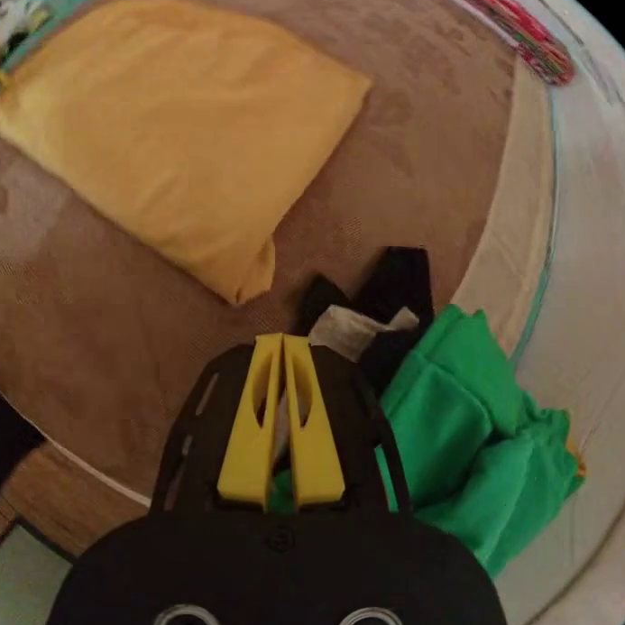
* **camera-to-spot at pixel (308, 266) distance:** 25.5cm
* **the spot at pixel (154, 427) z-depth:** 21.1cm
* **depth of the spot at pixel (67, 256):** 19.0cm
* **3D distance between the spot at pixel (278, 137) and the spot at pixel (308, 266):** 14.4cm
* **distance the spot at pixel (67, 378) to the spot at pixel (157, 245):** 18.1cm
